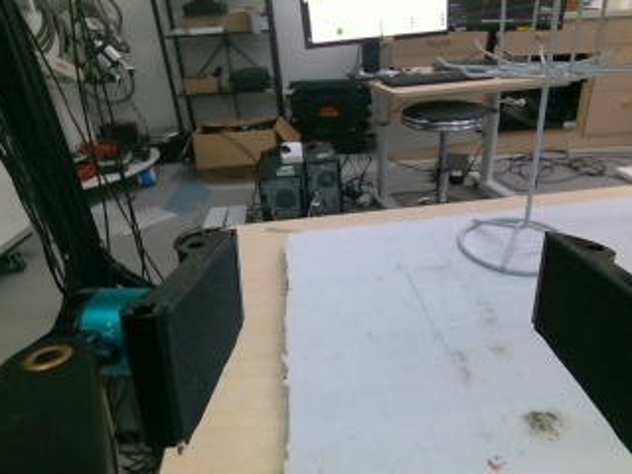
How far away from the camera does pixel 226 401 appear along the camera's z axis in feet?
1.12

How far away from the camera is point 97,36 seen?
2.57m

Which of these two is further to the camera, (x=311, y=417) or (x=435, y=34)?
(x=435, y=34)

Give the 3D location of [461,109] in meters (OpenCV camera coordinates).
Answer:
(0.538, -0.472, 1.549)

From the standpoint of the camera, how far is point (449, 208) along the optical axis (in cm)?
65.1

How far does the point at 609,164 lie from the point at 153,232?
2667mm

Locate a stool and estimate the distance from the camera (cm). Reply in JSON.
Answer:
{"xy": [445, 119], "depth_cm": 145.9}

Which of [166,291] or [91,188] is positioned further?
[91,188]

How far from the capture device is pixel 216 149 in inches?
103.34

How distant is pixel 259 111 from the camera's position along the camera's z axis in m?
3.23

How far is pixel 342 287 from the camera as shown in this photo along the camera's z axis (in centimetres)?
46.2

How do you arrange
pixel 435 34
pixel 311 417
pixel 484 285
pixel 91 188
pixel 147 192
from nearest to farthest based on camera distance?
pixel 311 417 < pixel 484 285 < pixel 435 34 < pixel 91 188 < pixel 147 192

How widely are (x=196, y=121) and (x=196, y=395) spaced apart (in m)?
3.40

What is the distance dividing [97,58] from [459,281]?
273.3cm

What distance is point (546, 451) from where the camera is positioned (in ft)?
0.89

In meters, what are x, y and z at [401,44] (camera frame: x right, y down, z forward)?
(0.505, -1.130, 2.478)

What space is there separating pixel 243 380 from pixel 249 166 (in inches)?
94.00

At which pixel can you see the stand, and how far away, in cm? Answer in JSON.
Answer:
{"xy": [508, 247], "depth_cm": 48.4}

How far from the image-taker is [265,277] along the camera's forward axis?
507 millimetres
